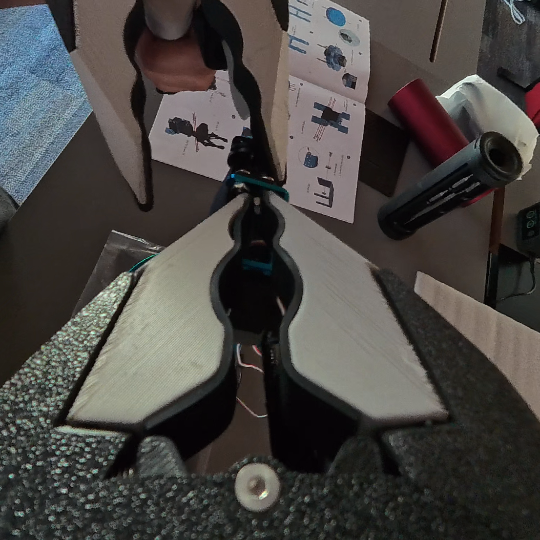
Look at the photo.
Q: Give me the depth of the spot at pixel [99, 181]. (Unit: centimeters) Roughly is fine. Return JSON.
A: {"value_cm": 43}
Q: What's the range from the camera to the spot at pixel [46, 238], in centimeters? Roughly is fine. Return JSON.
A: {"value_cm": 40}
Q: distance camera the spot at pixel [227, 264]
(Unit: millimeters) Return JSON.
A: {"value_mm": 99}
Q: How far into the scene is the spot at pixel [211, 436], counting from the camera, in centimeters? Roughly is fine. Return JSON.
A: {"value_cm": 8}
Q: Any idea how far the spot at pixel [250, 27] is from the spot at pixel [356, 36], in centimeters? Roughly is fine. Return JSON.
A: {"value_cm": 59}
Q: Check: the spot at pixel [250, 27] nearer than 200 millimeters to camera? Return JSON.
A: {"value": true}
